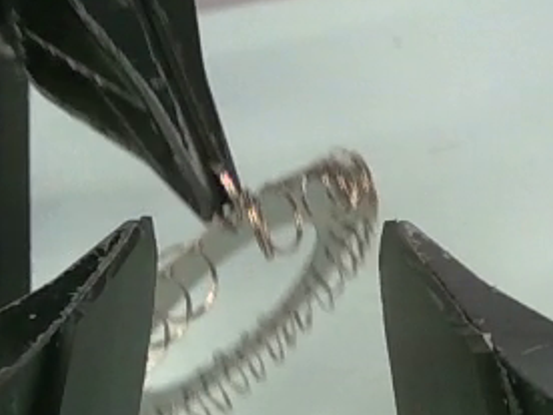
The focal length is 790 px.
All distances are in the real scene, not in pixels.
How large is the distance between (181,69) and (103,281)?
123mm

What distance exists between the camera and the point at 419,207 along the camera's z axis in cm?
55.1

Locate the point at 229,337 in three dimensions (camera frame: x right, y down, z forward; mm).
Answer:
(-29, 80, 494)

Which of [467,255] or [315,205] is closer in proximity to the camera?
[315,205]

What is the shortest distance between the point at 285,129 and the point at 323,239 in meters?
0.353

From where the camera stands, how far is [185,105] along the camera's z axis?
225 mm

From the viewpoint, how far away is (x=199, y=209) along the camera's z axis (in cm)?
23.5

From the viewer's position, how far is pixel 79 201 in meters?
0.585

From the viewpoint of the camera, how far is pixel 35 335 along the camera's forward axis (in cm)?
9.1

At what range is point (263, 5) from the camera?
0.730m

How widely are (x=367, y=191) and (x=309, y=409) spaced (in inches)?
8.74

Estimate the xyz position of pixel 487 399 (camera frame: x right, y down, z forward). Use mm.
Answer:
(21, 19, 78)

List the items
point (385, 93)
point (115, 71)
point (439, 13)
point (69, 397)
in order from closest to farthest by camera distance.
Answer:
point (69, 397)
point (115, 71)
point (385, 93)
point (439, 13)

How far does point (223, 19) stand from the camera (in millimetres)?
720

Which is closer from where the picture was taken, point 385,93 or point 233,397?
point 233,397

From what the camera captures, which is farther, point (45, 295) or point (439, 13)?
point (439, 13)

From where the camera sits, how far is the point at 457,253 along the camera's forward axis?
0.522m

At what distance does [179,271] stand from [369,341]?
10.67 inches

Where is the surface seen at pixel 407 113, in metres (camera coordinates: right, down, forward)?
(0.103, -0.075, 0.616)

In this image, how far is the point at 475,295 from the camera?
0.105m

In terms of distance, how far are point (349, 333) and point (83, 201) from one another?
0.744ft

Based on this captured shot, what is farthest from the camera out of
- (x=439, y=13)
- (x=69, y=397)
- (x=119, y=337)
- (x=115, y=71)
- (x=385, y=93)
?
(x=439, y=13)

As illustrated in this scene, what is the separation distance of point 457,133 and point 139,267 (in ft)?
1.635
